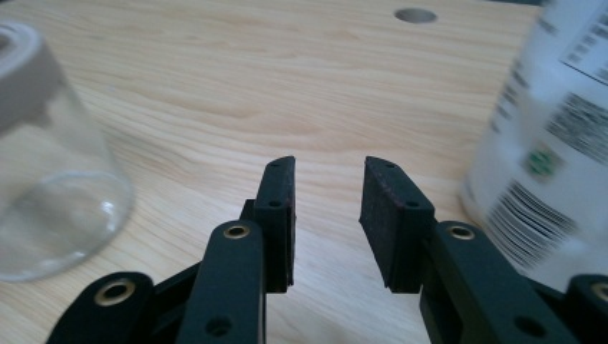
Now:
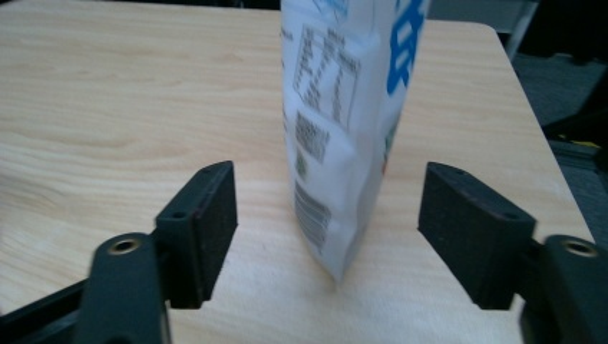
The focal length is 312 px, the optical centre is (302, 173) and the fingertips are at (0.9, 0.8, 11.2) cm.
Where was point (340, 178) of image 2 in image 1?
out of view
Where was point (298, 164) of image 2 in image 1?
[534, 161]
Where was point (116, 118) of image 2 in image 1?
[234, 87]
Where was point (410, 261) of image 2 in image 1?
out of view
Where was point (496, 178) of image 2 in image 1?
out of view
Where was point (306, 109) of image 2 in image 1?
[594, 91]
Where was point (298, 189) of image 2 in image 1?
[518, 193]
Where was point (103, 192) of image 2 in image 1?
[234, 165]
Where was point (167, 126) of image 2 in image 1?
[290, 101]
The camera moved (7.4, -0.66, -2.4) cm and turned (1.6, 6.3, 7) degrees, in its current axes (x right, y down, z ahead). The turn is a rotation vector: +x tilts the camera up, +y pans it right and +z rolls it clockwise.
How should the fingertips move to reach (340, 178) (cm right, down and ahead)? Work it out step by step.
In image 1: out of view, so can't triangulate
Depth by eye ≈ 12.3 cm
Right of the camera = (x − centre x) × depth ÷ focal length = (340 − 302) × 12.3 ÷ 312 = 1.5 cm
Down from the camera = (y − centre y) × depth ÷ focal length = (178 − 173) × 12.3 ÷ 312 = 0.2 cm
From the fingertips = (right, down, depth) − fingertips = (1.5, 0.2, 12.3) − (0.9, 0.8, 11.2) = (0.6, -0.6, 1.1) cm
Between the fingers? maybe
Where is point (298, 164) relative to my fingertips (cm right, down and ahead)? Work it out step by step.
In image 1: (534, 161)
Lens distortion: small
Corrected for the turn = (534, 161) rotated by (-1.6, -6.3, -7) degrees = (482, 146)
Disparity in x = 482 − 298 = 184 px
Pixels from centre = 482 − 302 = 180 px
Depth = (focal length × move right − pixels from centre × move ahead) ÷ disparity = (312 × 7.4 − 180 × (-2.4)) ÷ 184 = (2308.8 − (-432)) ÷ 184 = 2740.8 ÷ 184 = 14.9 cm
Right of the camera = (x − centre x) × depth ÷ focal length = (298 − 302) × 14.9 ÷ 312 = -0.2 cm
Down from the camera = (y − centre y) × depth ÷ focal length = (164 − 173) × 14.9 ÷ 312 = -0.4 cm
From the fingertips = (right, down, depth) − fingertips = (-0.2, -0.4, 14.9) − (0.9, 0.8, 11.2) = (-1.1, -1.2, 3.7) cm
Between the fingers? no
